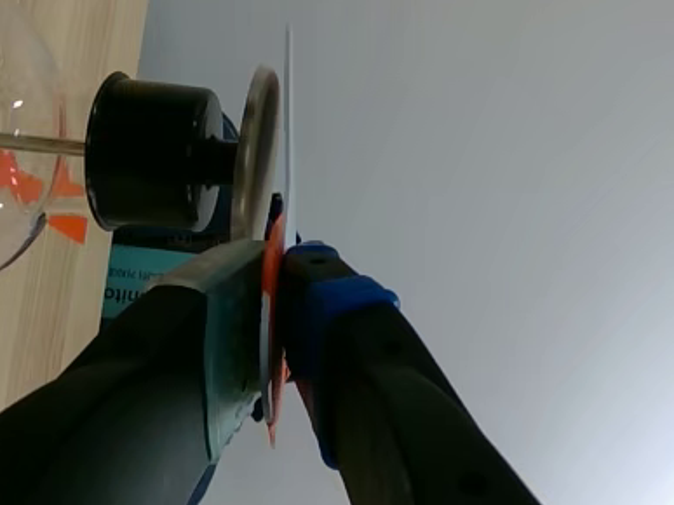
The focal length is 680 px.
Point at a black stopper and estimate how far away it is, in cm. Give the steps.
Location: (159, 157)
Opposite edges: (159, 224), (162, 83)
Size in the image = √((162 − 159)² + (224 − 83)²) = 141 px
True size ≈ 3.4 cm
Distance from the camera = focal length × true size / size in the image = 680 × 3.4 / 141 = 16.4 cm
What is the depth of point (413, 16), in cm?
89.5
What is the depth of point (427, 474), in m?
0.068
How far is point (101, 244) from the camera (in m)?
0.546
